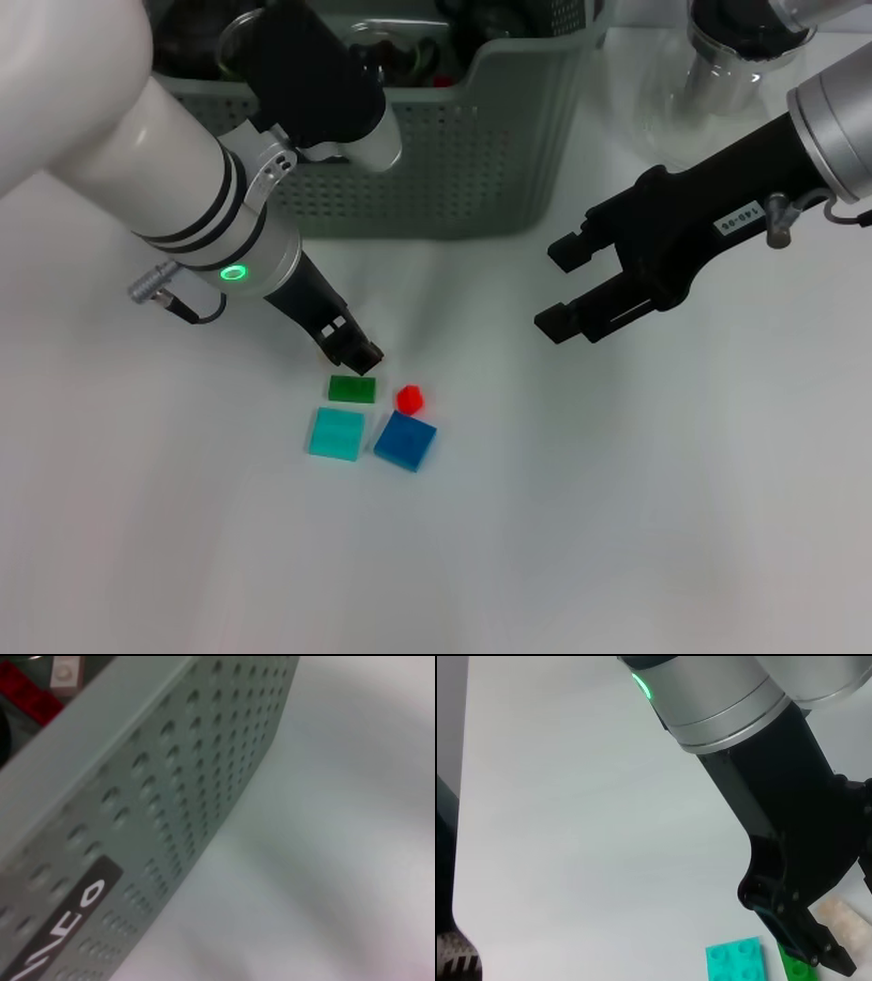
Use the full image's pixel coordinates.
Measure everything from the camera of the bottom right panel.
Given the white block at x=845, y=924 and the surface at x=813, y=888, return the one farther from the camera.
the white block at x=845, y=924
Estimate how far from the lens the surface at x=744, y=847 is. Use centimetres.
41.8 centimetres
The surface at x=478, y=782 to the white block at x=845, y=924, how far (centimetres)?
32.9 centimetres
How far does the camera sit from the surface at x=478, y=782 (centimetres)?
55.0 centimetres
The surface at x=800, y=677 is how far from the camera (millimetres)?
191 millimetres
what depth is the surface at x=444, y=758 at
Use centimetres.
91.1 centimetres
